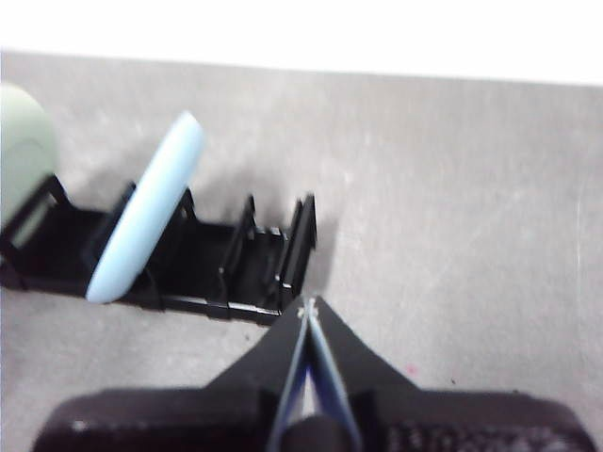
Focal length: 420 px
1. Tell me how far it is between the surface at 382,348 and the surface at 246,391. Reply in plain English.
Estimated: 36.7 cm.
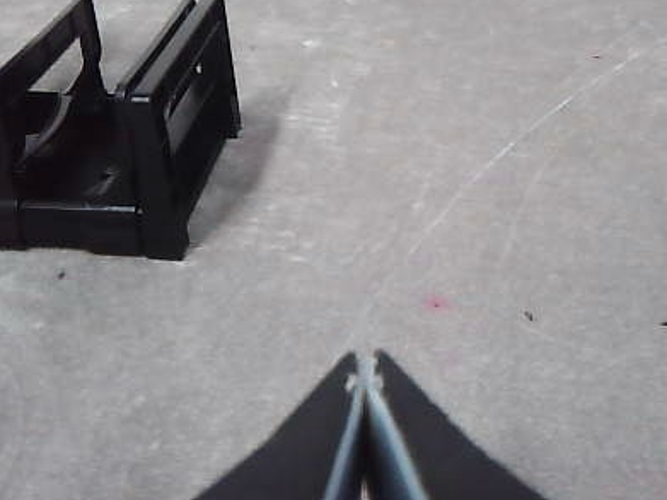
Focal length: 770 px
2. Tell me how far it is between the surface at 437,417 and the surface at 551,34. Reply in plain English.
Estimated: 45.4 cm.
